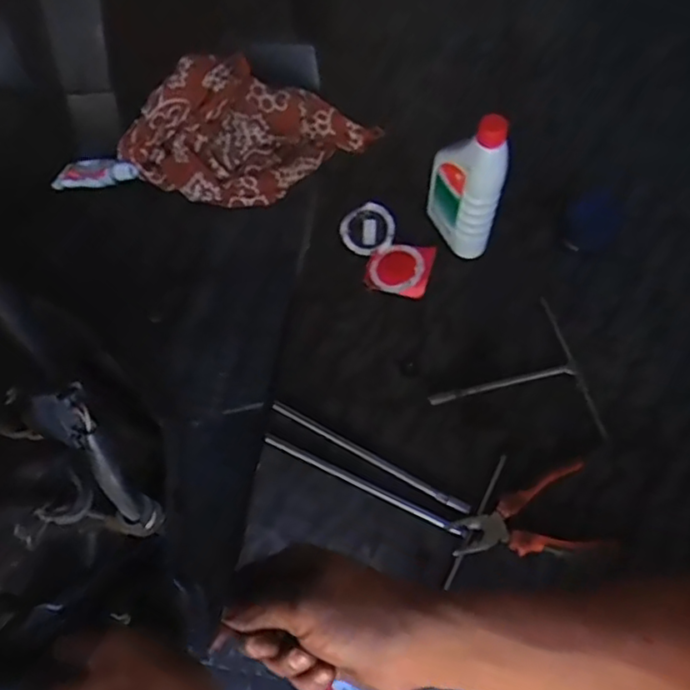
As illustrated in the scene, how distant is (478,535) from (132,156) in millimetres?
468

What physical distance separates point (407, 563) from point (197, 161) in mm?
428

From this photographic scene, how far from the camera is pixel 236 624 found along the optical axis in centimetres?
37.2

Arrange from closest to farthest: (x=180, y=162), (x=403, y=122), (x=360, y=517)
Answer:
1. (x=180, y=162)
2. (x=360, y=517)
3. (x=403, y=122)

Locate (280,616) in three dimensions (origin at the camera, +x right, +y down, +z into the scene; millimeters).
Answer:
(-36, 152, 355)

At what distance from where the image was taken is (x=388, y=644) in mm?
346

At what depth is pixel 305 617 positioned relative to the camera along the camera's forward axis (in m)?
0.349

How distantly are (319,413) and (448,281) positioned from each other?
0.793 feet

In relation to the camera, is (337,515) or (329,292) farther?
(329,292)

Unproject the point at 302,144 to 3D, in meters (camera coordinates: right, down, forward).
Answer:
(-0.036, -0.167, 0.529)

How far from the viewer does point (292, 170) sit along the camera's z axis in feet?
1.655

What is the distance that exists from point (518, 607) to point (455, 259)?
50.5 cm

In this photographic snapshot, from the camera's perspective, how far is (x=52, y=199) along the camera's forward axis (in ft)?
1.596

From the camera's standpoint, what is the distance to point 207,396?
1.177ft

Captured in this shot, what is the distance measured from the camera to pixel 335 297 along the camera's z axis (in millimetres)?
808

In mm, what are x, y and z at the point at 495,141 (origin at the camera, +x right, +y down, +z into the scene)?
(149, -202, 631)

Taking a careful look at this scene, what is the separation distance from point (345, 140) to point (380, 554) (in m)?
0.401

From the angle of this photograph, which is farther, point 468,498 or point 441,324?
point 441,324

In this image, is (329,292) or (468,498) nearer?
(468,498)

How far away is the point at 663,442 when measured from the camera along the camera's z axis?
69.6cm

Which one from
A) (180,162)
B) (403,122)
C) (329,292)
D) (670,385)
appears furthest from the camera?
(403,122)

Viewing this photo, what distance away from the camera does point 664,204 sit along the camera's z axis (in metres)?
0.808

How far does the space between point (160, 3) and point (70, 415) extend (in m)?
0.440
